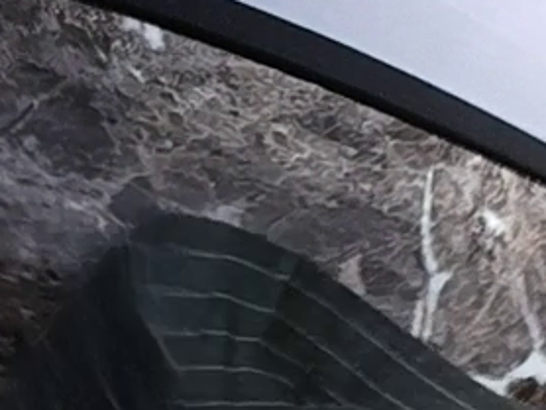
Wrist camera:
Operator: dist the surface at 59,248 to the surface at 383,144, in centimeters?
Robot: About 13.6 cm.
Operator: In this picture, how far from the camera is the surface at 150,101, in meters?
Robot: Around 0.236 m.
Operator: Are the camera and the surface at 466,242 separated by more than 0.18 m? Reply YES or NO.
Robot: YES.
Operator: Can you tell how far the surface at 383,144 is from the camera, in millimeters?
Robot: It's 273 mm away.
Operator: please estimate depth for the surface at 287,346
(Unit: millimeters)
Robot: Its depth is about 229 mm.
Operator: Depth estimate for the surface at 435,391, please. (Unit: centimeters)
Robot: Close to 24.4 cm.
